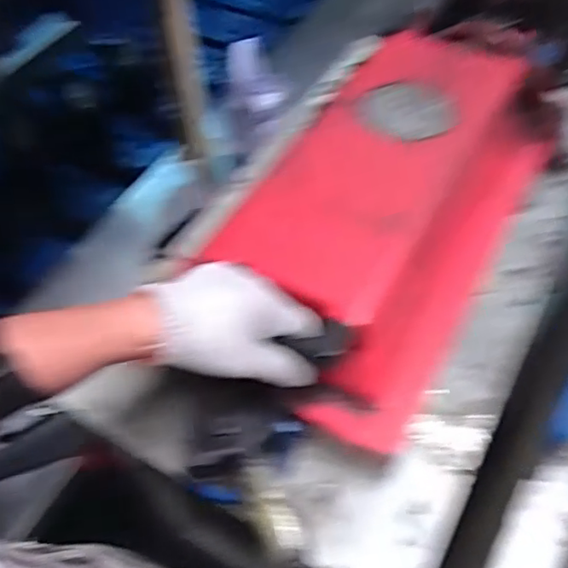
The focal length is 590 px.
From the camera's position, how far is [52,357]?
1.298 ft

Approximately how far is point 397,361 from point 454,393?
0.084 m

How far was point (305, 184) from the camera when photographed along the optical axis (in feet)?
1.805

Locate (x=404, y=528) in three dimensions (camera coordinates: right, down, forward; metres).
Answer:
(0.103, 0.209, 0.502)

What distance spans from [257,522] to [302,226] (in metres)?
0.248

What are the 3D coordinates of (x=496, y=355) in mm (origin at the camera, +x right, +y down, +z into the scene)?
(217, 73, 599)

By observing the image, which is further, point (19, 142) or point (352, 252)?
point (19, 142)

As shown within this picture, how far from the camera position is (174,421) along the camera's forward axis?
1.867 ft

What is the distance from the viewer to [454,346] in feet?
1.941

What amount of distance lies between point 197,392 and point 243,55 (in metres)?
0.788

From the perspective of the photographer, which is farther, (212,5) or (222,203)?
(212,5)

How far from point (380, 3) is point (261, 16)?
27.0 centimetres

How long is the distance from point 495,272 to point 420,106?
208 millimetres

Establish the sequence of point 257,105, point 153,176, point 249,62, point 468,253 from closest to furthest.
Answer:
point 468,253, point 257,105, point 153,176, point 249,62

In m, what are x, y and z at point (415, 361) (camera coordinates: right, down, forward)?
(0.125, 0.073, 0.554)

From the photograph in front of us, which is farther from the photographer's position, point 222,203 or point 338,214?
point 222,203

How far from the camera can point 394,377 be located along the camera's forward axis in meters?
0.534

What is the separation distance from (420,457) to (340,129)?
33.8 cm

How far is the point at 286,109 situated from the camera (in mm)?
842

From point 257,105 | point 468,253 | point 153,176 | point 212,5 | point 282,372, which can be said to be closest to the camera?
point 282,372

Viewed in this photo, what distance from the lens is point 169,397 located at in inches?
22.76

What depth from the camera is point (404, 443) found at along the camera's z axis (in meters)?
0.538

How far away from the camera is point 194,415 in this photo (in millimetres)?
568
